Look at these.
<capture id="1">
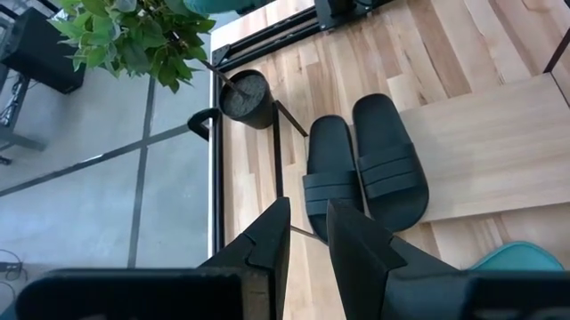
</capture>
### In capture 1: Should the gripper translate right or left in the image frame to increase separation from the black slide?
left

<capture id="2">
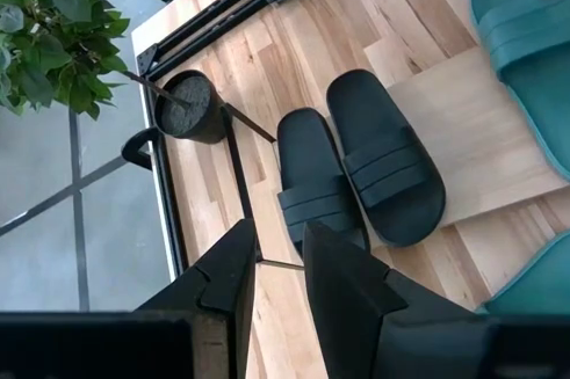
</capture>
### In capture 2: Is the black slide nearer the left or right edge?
right

